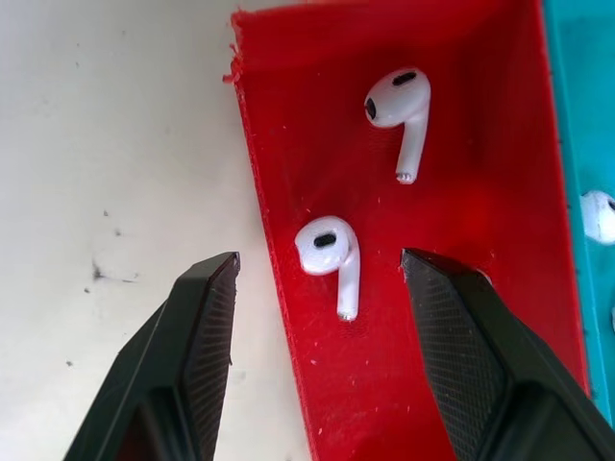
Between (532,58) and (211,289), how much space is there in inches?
4.16

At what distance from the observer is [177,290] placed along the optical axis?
0.08 metres

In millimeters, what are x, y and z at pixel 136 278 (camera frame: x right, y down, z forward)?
(-59, 18, 136)

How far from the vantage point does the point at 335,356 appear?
0.457 feet

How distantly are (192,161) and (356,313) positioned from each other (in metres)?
0.08

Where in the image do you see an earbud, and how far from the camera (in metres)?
(330, 251), 0.120 metres

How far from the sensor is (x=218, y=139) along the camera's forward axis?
0.13 m

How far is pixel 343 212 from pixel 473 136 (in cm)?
5.4

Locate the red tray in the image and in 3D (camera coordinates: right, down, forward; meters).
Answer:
(480, 249), at (0.067, 0.008, 0.143)

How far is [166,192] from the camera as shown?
0.436ft

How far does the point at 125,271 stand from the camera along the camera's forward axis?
0.445 feet

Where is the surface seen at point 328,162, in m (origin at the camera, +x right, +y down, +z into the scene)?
(0.009, -0.023, 0.133)

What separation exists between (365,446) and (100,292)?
0.370 feet

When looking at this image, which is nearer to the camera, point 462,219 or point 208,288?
point 208,288

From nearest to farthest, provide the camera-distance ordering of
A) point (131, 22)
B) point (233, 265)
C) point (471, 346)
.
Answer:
1. point (471, 346)
2. point (233, 265)
3. point (131, 22)

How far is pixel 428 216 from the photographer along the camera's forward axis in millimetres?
141

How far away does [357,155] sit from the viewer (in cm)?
13.5

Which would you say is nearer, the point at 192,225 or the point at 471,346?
the point at 471,346

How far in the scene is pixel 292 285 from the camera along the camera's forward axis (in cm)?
13.5
